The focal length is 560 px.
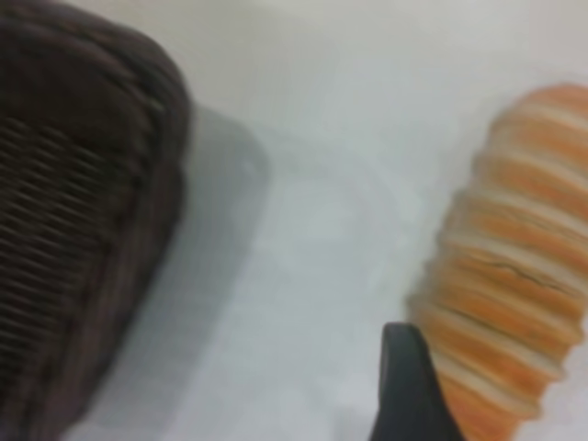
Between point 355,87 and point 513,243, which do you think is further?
point 355,87

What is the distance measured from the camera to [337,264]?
255 mm

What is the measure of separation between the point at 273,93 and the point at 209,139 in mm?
39

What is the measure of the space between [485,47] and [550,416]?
0.541ft

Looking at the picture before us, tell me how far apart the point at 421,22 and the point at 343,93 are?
50mm

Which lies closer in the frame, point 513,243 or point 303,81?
point 513,243

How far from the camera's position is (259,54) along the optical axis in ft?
0.925

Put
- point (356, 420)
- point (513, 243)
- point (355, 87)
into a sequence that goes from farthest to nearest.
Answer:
point (355, 87) → point (356, 420) → point (513, 243)

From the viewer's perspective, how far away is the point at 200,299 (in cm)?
26.2

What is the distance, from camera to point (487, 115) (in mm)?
256

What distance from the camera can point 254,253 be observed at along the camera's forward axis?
0.861 ft

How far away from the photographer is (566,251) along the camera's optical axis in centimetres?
20.1

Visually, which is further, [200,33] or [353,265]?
[200,33]

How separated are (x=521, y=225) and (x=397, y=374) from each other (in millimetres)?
124

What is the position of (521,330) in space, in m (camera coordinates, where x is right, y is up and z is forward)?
(0.081, -0.037, 0.197)

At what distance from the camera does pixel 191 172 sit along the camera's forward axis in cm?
27.6

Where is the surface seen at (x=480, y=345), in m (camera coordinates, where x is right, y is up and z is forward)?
(0.067, -0.042, 0.197)

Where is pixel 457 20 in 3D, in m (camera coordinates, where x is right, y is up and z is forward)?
(0.080, 0.097, 0.267)

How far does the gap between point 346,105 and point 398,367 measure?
0.187 meters

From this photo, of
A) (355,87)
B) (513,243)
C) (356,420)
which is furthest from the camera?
(355,87)

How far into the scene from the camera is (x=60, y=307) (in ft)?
0.863

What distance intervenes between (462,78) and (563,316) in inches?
4.69

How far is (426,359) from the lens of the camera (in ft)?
0.346
